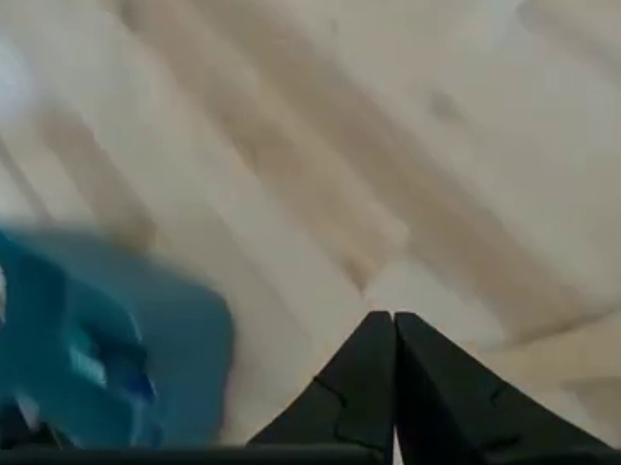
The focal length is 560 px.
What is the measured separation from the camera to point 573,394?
23.8 centimetres

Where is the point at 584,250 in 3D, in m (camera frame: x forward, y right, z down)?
(0.232, 0.118, 0.008)

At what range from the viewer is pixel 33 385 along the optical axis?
1.366ft

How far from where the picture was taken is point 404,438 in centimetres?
8.7

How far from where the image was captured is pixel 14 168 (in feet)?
1.68

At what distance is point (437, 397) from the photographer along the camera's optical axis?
6.7cm

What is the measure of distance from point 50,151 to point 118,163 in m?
0.09

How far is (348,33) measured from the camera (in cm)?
29.5

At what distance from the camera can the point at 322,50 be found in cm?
30.6

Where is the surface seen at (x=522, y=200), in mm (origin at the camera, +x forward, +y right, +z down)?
(246, 96, -14)

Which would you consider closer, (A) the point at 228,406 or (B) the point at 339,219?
(B) the point at 339,219

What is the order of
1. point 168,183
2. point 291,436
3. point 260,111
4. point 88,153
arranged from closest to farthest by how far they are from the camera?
point 291,436 → point 260,111 → point 168,183 → point 88,153

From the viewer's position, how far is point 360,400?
6.7 centimetres

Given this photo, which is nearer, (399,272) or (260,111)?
(399,272)

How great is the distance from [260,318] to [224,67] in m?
0.16

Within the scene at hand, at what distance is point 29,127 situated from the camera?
0.49 meters

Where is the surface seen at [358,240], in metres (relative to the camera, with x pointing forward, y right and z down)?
(0.300, 0.026, 0.004)

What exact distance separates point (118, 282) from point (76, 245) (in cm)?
8.5

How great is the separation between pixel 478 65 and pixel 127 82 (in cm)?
26.2

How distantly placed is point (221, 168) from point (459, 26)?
0.559 ft

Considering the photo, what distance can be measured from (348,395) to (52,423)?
1.315 feet

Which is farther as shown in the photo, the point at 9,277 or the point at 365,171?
the point at 9,277

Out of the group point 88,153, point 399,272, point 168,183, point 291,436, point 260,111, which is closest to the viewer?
point 291,436
